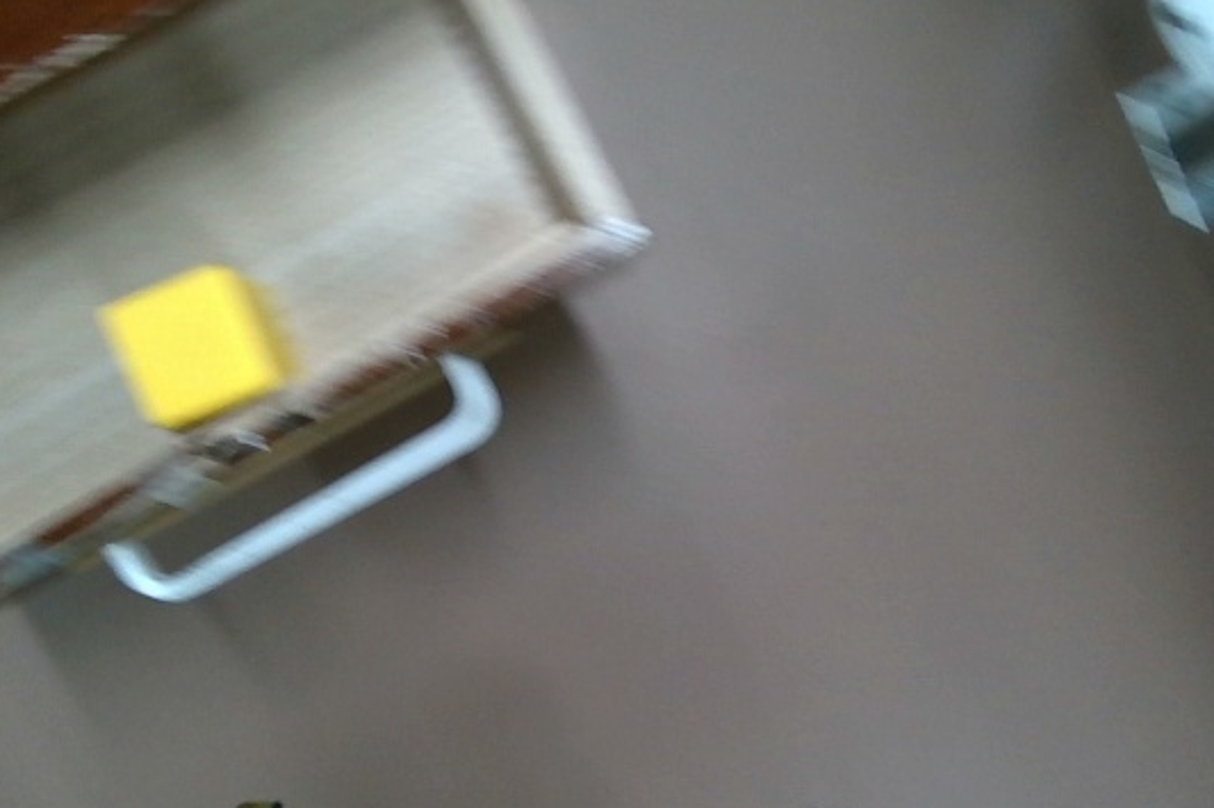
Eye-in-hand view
The yellow block at (x=199, y=342): how wide? [millimeters] Roughly is fine. Digits only. 60
camera to the yellow block at (x=199, y=342) distance pls
[millimeters] Roughly is fine. Digits only. 333
